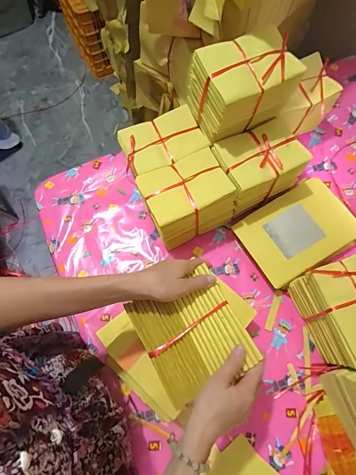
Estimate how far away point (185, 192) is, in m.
0.572
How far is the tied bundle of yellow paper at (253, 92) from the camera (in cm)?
57.1
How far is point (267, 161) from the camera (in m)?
0.596
